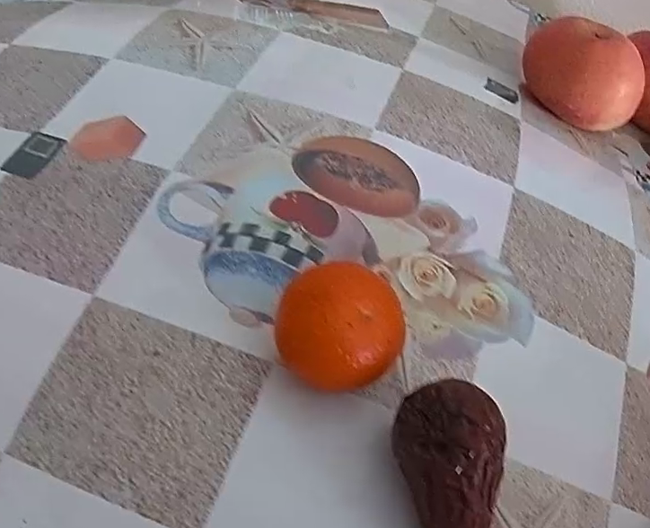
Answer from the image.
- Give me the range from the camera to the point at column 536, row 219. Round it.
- roughly 23 cm
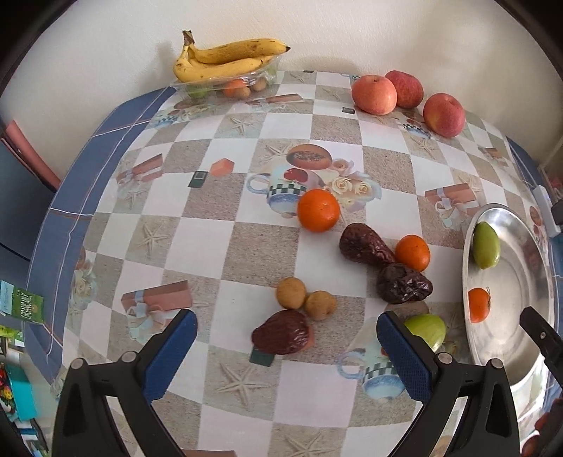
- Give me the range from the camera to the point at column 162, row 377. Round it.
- roughly 6 cm
